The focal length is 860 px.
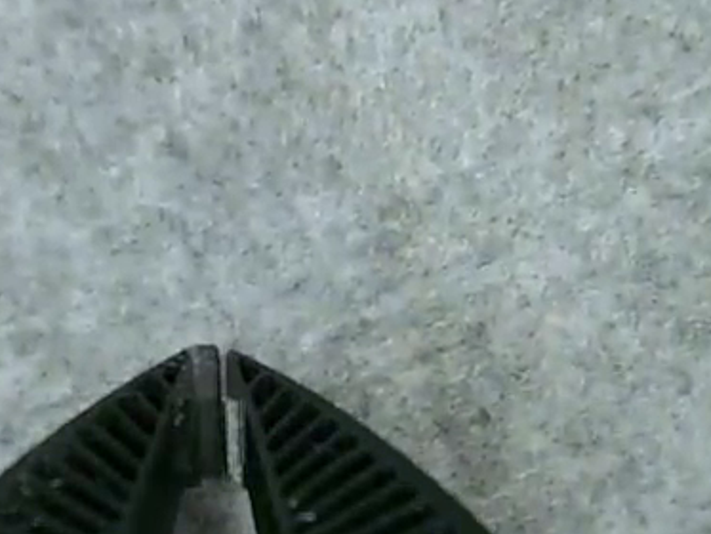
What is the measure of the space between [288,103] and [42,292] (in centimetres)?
3.8

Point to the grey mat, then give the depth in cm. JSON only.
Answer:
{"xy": [433, 71], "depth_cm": 11.4}

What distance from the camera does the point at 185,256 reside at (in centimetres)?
10.7

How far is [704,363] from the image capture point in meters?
0.129

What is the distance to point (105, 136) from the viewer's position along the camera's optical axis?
0.335 feet

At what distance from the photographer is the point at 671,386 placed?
0.421ft

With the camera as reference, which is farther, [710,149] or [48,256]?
[710,149]

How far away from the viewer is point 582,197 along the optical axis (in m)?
0.120

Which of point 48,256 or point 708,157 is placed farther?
point 708,157

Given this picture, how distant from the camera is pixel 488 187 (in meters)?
0.116

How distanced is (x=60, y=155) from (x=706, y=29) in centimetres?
8.9

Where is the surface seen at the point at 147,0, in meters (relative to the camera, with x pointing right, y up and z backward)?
(-0.025, 0.032, -0.102)

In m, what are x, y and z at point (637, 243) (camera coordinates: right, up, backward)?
(0.038, 0.003, -0.123)

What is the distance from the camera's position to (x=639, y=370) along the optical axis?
126mm

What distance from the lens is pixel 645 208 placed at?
0.123 metres

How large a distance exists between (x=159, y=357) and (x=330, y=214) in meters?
0.028

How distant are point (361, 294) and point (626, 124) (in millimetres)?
43
